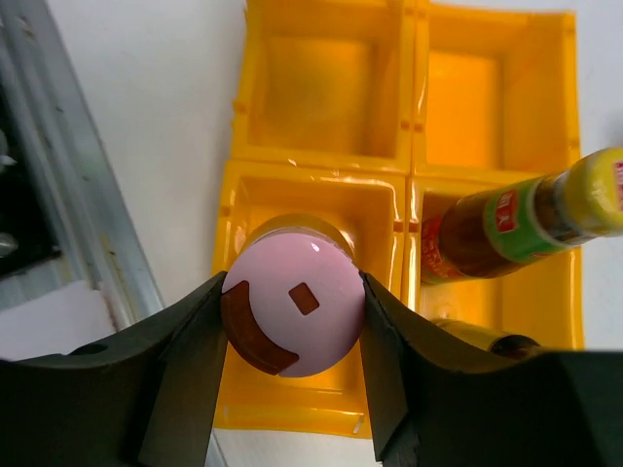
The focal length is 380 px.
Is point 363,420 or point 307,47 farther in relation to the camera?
point 307,47

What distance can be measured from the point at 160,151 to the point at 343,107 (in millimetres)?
163

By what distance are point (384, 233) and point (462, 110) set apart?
0.172 metres

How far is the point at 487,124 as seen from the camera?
345 millimetres

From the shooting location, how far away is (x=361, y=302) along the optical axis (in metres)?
0.122

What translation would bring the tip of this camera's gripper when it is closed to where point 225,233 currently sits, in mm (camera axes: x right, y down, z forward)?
(-48, -20, 89)

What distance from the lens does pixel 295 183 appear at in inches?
9.93

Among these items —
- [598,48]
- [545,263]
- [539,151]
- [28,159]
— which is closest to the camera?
[545,263]

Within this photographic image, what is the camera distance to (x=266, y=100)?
1.091ft

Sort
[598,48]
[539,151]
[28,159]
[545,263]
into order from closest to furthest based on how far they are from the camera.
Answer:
[545,263]
[539,151]
[28,159]
[598,48]

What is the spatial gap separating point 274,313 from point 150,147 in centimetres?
26.3

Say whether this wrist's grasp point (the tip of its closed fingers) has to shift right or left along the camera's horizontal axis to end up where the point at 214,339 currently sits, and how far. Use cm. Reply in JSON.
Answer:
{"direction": "left", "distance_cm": 2.4}

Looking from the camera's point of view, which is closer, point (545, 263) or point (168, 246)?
point (545, 263)

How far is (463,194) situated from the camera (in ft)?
0.829

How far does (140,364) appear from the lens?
0.069 meters

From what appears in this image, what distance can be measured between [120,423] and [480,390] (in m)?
0.056

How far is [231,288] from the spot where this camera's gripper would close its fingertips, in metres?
0.034

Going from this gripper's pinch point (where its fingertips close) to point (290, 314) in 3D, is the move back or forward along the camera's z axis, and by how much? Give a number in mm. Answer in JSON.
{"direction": "back", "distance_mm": 31}

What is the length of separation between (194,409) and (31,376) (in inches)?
2.49

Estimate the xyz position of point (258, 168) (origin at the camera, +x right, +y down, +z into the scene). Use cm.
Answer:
(-3.4, -4.5, 24.6)

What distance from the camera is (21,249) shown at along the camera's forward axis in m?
0.297

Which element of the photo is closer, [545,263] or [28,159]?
[545,263]

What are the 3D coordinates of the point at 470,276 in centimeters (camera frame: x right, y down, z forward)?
(9.8, 2.3, 23.4)

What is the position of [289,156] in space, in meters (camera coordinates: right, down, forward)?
(-0.015, -0.054, 0.249)

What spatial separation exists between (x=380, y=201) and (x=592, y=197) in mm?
138

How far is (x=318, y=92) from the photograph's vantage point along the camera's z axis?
13.30 inches

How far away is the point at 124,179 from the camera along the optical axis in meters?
0.319
